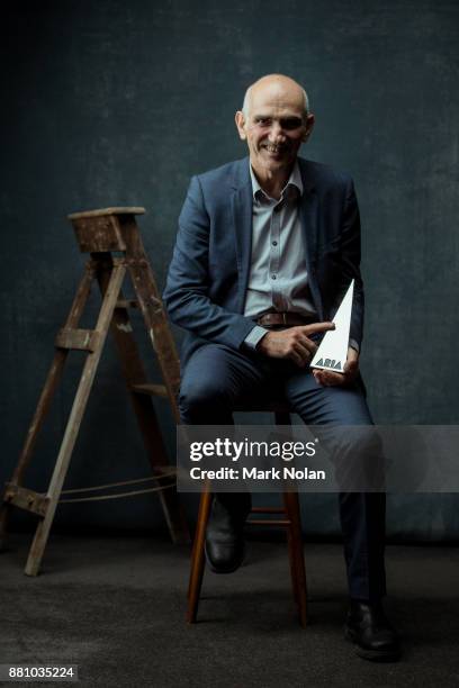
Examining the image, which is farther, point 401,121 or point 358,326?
point 401,121

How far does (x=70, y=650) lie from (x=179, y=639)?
0.30 metres

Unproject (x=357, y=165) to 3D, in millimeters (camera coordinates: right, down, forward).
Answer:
(500, -698, 3693)

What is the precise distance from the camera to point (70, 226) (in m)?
3.87

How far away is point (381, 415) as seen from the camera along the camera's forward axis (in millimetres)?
3750

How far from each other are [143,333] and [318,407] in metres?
1.37

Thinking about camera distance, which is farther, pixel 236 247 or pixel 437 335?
pixel 437 335

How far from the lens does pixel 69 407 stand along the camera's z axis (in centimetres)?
392

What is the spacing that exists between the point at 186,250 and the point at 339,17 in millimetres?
1377

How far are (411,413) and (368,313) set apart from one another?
0.43m

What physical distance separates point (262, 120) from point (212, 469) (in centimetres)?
104

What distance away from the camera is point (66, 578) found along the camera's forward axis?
10.7ft

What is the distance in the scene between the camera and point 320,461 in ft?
12.8

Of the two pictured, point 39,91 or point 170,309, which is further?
point 39,91

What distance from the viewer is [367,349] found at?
3746 millimetres

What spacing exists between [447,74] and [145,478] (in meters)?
2.00

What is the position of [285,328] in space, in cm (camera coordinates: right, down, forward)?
(17, -5, 285)

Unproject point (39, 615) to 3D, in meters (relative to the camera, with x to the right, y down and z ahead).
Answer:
(-0.57, 0.82, 2.85)

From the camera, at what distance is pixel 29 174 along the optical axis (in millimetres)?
3883

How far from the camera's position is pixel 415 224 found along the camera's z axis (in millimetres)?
3691

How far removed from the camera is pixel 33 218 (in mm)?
3887
